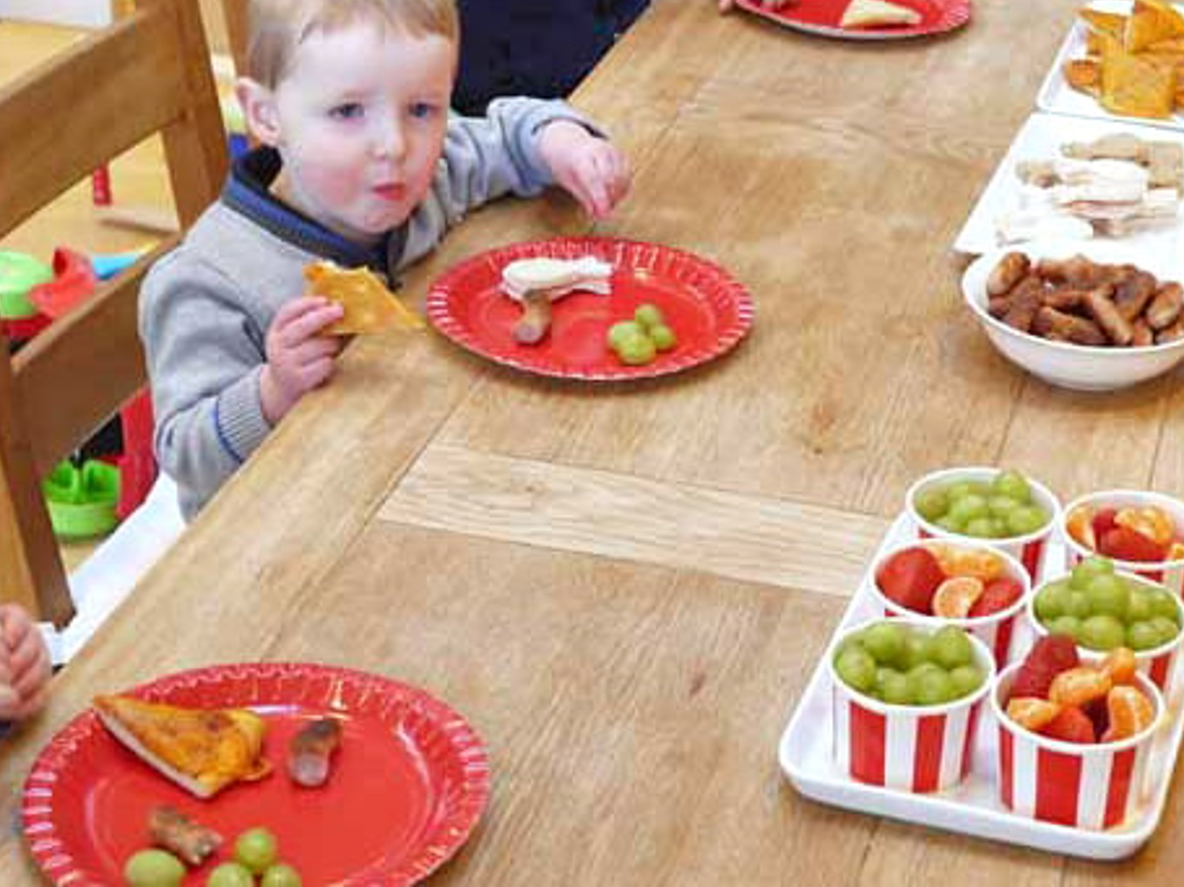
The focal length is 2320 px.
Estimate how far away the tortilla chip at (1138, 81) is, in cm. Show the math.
Opposite edges: (1101, 83), (1175, 83)
True size: about 6.4 cm
Apparent size = 1175 - 1101 = 74 px
Distance = focal length * true size / apparent size = 2320 * 6.4 / 74 = 200.6 cm
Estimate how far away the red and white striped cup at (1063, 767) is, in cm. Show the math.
Opposite edges: (992, 721), (1171, 721)
True size: about 8.6 cm
Apparent size = 1171 - 992 = 179 px
Distance = focal length * true size / apparent size = 2320 * 8.6 / 179 = 111.5 cm
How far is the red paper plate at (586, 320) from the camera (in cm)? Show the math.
Opposite edges: (424, 312), (755, 312)
True size: about 23.3 cm
Apparent size = 755 - 424 = 331 px
Distance = focal length * true size / apparent size = 2320 * 23.3 / 331 = 163.3 cm
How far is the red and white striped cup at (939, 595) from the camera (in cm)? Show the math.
Opposite edges: (875, 560), (1021, 615)
True size: about 8.2 cm
Apparent size = sqrt((1021 - 875)^2 + (615 - 560)^2) = 156 px
Distance = focal length * true size / apparent size = 2320 * 8.2 / 156 = 121.9 cm
